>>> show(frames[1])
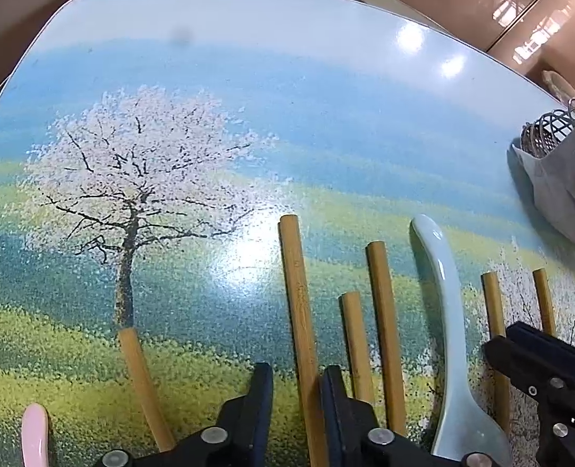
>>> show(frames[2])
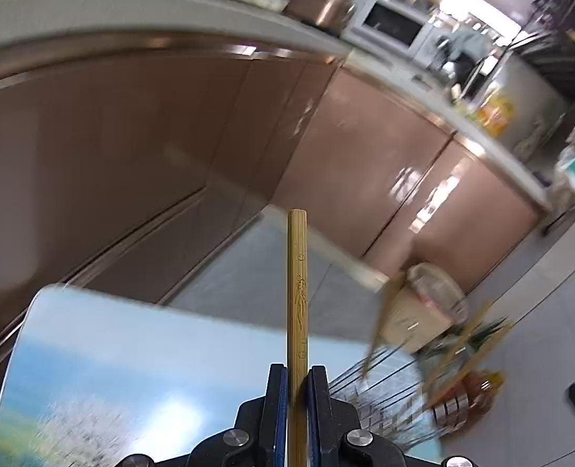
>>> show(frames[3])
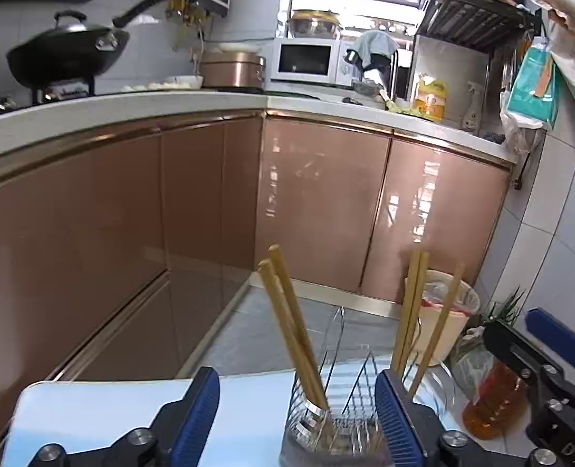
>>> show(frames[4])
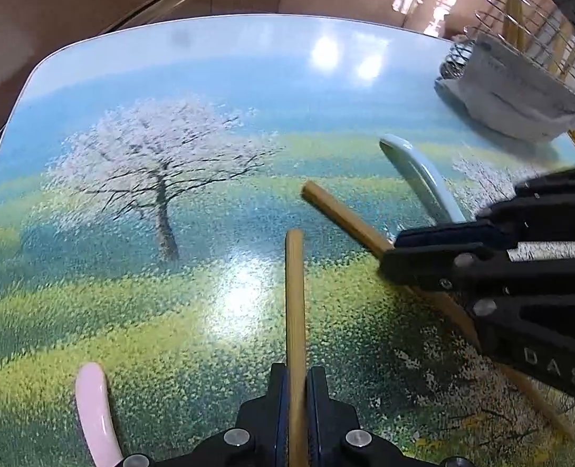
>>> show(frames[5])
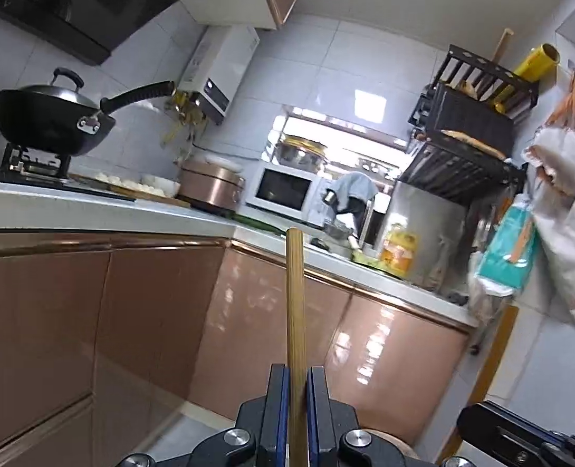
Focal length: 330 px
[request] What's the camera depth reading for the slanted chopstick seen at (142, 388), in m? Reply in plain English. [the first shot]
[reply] Around 0.109 meters.
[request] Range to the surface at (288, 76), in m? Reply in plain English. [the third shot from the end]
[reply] The camera is 1.528 meters from the surface at (288, 76).
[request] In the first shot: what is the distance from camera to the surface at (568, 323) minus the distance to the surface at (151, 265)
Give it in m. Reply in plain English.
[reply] The surface at (568, 323) sits 0.037 meters further back.
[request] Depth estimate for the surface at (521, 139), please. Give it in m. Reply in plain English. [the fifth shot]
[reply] Close to 0.977 meters.
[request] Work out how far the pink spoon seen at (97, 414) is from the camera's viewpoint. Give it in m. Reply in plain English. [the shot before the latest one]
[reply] About 0.091 meters.
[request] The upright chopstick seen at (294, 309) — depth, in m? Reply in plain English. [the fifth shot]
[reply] It's 0.128 meters away.
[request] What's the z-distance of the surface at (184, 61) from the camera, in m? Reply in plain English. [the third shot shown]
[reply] It's 1.414 meters away.
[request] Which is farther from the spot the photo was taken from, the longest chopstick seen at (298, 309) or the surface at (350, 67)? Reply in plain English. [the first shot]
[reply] I'd go with the surface at (350, 67).
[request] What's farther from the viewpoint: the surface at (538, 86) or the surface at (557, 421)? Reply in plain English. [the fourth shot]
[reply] Probably the surface at (538, 86).
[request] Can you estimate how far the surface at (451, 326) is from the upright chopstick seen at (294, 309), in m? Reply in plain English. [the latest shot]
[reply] Around 1.026 meters, point to point.
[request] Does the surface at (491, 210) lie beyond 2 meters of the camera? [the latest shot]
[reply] No.
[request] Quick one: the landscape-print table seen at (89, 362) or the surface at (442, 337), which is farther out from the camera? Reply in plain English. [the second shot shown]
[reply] The surface at (442, 337) is the farther one.
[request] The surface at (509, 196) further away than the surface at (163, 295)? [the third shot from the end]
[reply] Yes.
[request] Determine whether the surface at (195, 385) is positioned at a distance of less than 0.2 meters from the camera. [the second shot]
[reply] No.
